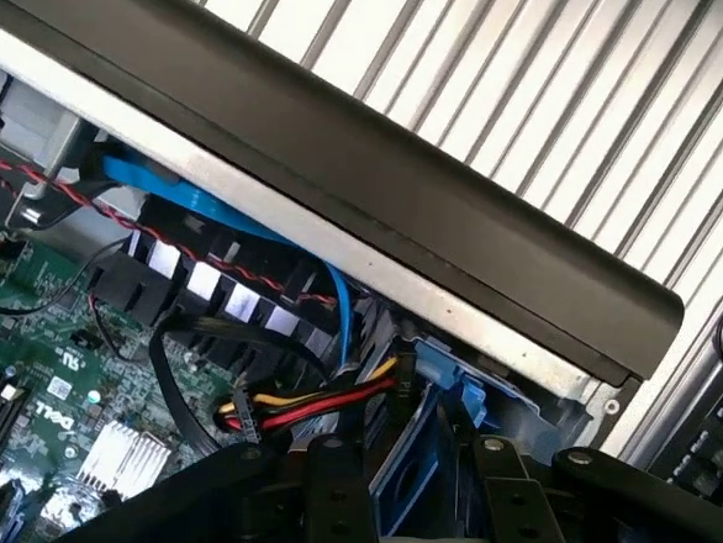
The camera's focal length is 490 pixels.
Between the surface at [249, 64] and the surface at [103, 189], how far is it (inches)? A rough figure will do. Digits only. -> 4
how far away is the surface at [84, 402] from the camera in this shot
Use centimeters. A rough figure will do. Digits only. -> 31
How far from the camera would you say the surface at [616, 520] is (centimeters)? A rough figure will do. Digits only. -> 9
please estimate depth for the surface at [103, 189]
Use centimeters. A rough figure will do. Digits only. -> 20
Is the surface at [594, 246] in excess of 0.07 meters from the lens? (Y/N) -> Y
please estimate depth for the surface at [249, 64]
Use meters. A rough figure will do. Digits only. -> 0.15
